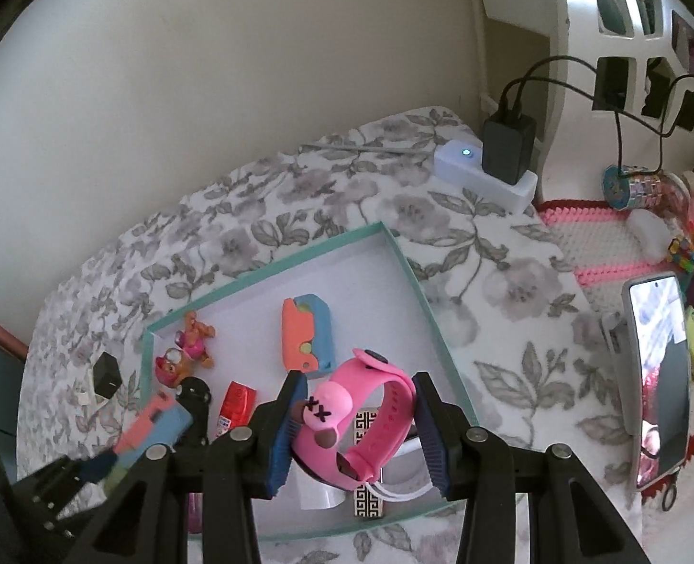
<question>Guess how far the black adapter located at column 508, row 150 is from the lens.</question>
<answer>0.220 m</answer>
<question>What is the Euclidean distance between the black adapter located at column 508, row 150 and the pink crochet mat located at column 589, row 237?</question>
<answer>0.137 m</answer>
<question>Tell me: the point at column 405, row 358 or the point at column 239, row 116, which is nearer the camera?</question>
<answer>The point at column 405, row 358</answer>
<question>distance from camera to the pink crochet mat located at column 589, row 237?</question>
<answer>0.237 m</answer>
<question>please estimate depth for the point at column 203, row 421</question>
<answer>0.224 m</answer>
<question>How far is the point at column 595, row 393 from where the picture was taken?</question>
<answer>0.155 m</answer>
